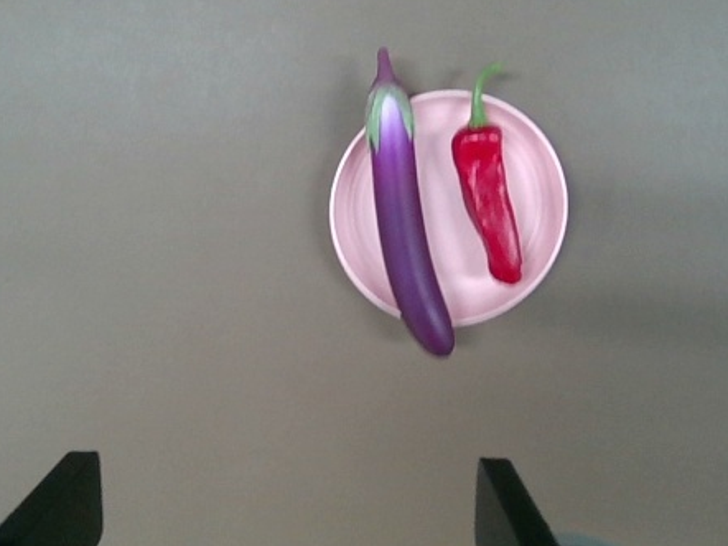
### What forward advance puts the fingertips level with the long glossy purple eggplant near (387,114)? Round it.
I'd say 0.34 meters.

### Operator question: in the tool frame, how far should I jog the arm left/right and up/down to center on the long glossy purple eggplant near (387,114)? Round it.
Aligning the claw with the long glossy purple eggplant near (387,114) in the end effector's frame takes 0.05 meters right and 0.14 meters up.

